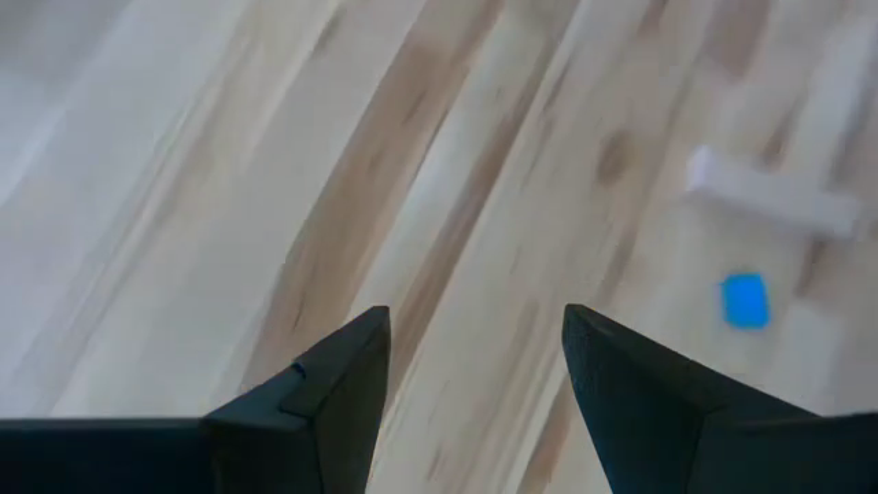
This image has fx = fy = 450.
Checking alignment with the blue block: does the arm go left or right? Right
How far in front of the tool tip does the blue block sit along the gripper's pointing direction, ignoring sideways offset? 16.2 centimeters
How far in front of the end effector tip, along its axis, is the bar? 20.1 centimeters
